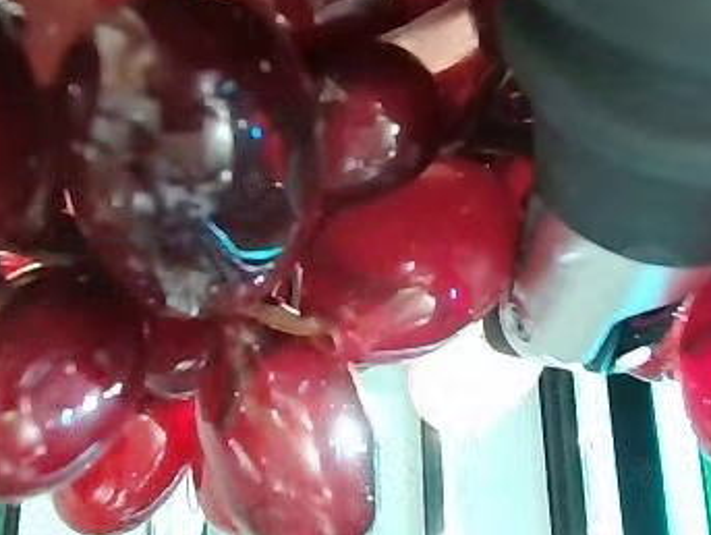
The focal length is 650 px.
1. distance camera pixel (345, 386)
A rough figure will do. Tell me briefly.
Close to 79 mm.
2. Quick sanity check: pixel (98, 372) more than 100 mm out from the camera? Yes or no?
no
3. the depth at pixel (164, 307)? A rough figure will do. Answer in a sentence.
I'd say 69 mm.
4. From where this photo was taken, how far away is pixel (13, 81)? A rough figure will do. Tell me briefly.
Somewhere near 63 mm.
